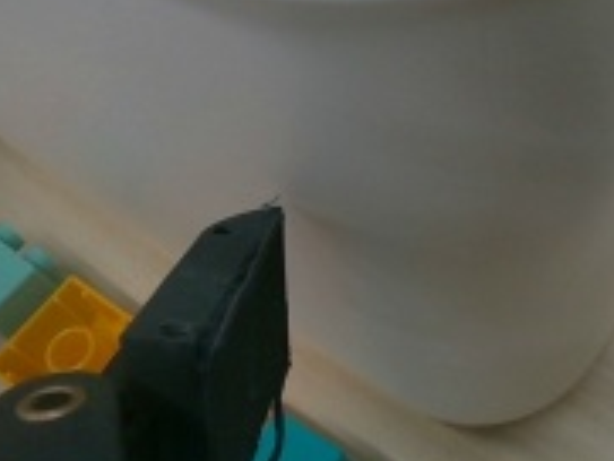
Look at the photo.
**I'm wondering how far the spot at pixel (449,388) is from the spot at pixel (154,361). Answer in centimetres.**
9.9 cm

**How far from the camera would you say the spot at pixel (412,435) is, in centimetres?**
18.9 cm

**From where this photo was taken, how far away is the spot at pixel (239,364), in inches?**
3.1 in

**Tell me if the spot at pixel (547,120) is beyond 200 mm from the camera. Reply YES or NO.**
NO

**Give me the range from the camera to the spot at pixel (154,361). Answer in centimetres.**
7.1 cm

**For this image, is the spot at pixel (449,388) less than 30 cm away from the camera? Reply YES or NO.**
YES

